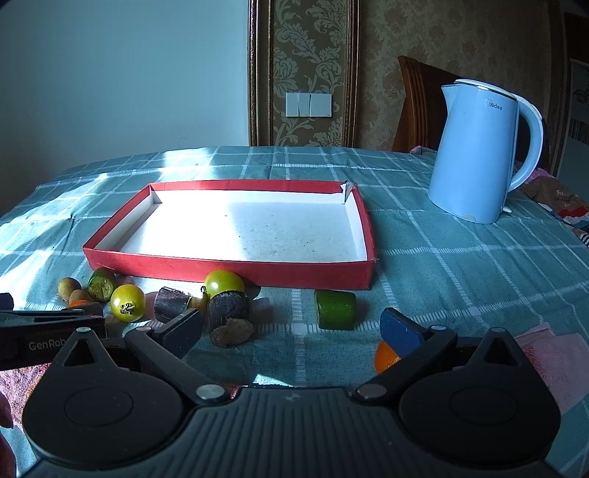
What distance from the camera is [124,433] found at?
36 millimetres

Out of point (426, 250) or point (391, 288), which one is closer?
point (391, 288)

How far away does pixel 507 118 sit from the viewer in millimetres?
295

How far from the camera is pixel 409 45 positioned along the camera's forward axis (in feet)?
2.935

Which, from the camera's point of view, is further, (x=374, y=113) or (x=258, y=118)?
(x=374, y=113)

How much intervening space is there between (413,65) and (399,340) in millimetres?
1221

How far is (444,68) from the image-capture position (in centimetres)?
99.3

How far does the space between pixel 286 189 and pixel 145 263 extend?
8.96 inches

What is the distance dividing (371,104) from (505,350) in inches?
45.52

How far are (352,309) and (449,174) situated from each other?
334 mm

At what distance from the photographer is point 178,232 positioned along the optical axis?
13.15 inches

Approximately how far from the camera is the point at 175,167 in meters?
0.571

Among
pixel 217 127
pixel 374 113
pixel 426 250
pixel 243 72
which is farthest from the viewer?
pixel 374 113

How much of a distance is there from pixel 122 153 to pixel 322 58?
2.622 ft

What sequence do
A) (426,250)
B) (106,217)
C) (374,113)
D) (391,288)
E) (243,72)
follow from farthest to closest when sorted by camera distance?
(374,113)
(243,72)
(106,217)
(426,250)
(391,288)

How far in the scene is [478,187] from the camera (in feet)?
1.195

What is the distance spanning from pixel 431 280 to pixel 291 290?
5.98 inches

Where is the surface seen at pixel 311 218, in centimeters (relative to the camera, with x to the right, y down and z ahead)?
(2.8, -3.5, 36.7)

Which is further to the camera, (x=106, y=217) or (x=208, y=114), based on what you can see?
(x=208, y=114)

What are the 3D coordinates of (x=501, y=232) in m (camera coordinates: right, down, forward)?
(0.348, -0.019, 0.358)

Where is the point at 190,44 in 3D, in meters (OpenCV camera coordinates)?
(-0.337, -0.671, 0.696)

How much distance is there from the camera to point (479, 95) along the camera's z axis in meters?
0.299

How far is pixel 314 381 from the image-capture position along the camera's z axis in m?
0.179
